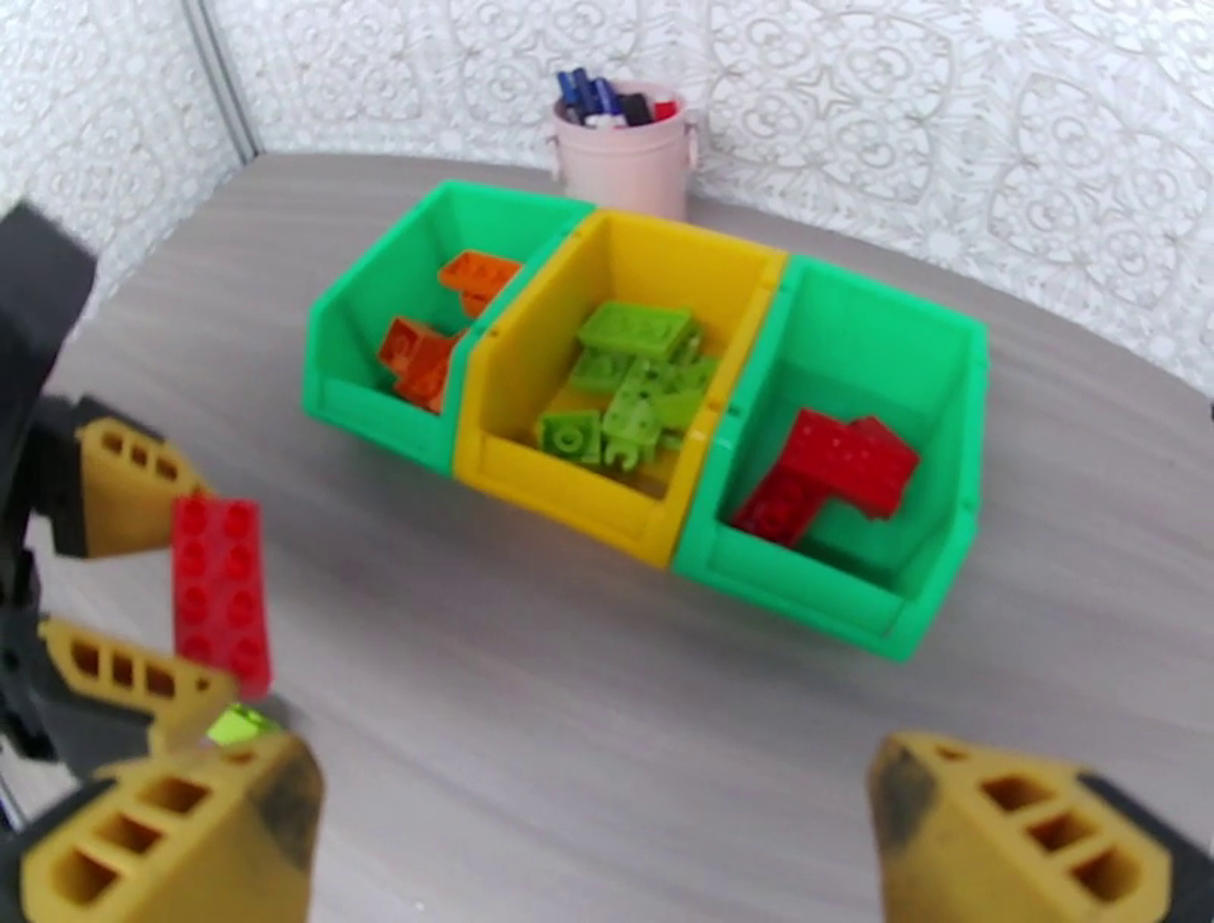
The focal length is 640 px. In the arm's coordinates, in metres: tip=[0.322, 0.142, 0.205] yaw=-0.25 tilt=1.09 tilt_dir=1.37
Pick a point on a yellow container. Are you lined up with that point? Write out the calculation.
Yellow container: pixel (562, 501)
Spot straight below the gripper: (647, 826)
Offset right in the picture ≈ -0.034 m
Offset up in the picture ≈ 0.147 m
Picture right, in the arm's axes = (cos(yaw), sin(yaw)) = (cos(-0.25), sin(-0.25)) = (0.969, -0.247)
Picture up, in the arm's axes = (-sin(yaw), cos(yaw)) = (0.247, 0.969)
Move = offset right * picture right + offset up * picture up = -0.034 * (0.969, -0.247) + 0.147 * (0.247, 0.969) = (0.003, 0.151) m
Goal = tip + move = (0.322, 0.142) + (0.003, 0.151) = (0.325, 0.293) m
Distance to move = sqrt(0.003^2 + 0.151^2) = 0.151 m
Lined up (within 0.02 m)? 0.151 >= 0.02, so no
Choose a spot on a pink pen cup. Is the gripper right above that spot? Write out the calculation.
Pink pen cup: pixel (621, 146)
Spot straight below the gripper: (647, 826)
Offset right in the picture ≈ 0.004 m
Offset up in the picture ≈ 0.357 m
Picture right, in the arm's axes = (cos(yaw), sin(yaw)) = (cos(-0.25), sin(-0.25)) = (0.969, -0.247)
Picture up, in the arm's axes = (-sin(yaw), cos(yaw)) = (0.247, 0.969)
Move = offset right * picture right + offset up * picture up = 0.004 * (0.969, -0.247) + 0.357 * (0.247, 0.969) = (0.092, 0.345) m
Goal = tip + move = (0.322, 0.142) + (0.092, 0.345) = (0.414, 0.487) m
Distance to move = sqrt(0.092^2 + 0.345^2) = 0.357 m
Lined up (within 0.02 m)? 0.357 >= 0.02, so no
